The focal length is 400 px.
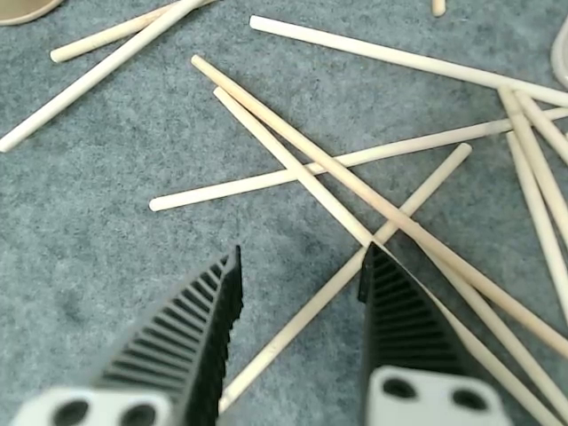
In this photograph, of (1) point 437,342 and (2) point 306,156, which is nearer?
(1) point 437,342

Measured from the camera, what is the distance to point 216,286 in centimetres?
11.0

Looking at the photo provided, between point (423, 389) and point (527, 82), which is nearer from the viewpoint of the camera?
point (423, 389)

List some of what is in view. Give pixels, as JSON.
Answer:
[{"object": "wooden chopstick", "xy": [355, 266]}]

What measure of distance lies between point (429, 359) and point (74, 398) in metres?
0.068

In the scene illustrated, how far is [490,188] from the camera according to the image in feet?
0.524

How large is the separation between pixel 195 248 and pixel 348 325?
0.067 metres

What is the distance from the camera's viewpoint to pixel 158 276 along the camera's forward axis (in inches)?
6.29

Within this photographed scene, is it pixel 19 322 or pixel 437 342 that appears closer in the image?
pixel 437 342

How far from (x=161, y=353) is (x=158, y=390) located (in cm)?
1.0

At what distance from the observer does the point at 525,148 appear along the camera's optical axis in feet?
0.522

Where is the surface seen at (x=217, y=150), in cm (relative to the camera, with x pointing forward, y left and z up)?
(16.9, 2.8, 2.8)

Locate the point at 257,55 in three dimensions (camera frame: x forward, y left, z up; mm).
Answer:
(177, 11, 71)

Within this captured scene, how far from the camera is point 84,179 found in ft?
0.556

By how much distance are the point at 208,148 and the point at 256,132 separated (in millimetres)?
22

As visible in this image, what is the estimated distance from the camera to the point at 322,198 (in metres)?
0.157

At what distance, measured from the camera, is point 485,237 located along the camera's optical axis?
15.6 centimetres

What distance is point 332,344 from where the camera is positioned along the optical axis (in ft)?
0.494
